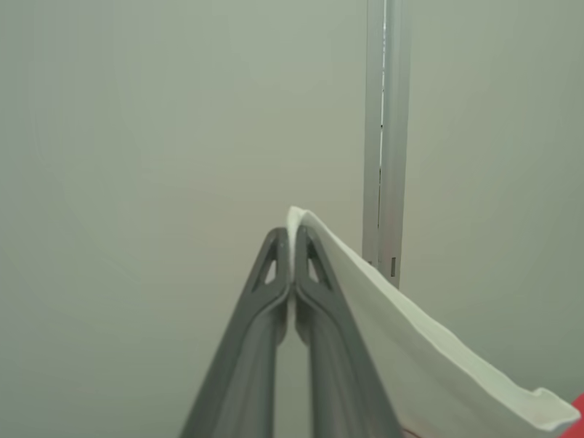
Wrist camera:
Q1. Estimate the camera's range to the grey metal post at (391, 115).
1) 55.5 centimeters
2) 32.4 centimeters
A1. 1)

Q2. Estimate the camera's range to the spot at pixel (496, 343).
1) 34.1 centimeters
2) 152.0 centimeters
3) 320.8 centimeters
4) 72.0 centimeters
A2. 4)

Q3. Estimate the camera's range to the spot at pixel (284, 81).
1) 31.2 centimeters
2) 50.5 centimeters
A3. 2)

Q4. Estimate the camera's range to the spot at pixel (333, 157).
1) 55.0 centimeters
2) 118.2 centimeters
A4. 1)

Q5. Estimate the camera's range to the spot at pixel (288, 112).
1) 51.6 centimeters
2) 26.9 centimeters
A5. 1)

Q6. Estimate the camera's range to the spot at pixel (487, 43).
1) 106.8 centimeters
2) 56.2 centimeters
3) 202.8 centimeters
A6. 2)

